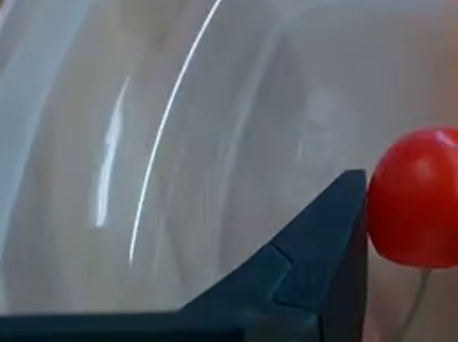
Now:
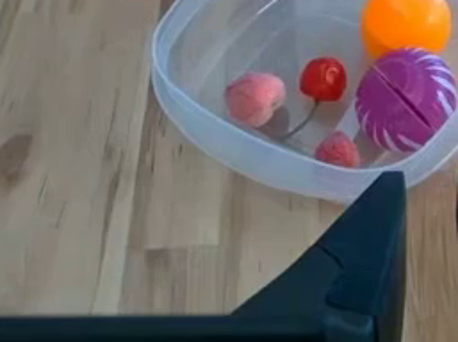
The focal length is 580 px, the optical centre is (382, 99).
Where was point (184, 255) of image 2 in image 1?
out of view
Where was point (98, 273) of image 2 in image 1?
out of view
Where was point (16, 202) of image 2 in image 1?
out of view
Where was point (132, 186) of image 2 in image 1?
out of view
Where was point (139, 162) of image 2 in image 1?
out of view
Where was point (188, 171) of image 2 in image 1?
out of view
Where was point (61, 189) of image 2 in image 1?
out of view
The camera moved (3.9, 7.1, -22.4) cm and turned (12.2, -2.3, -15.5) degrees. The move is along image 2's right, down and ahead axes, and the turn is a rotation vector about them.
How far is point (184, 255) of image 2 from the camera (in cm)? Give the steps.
Match in image 1: out of view, so can't triangulate
Depth ≈ 28.1 cm
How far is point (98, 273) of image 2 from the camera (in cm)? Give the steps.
Match in image 1: out of view, so can't triangulate
Depth ≈ 27.3 cm
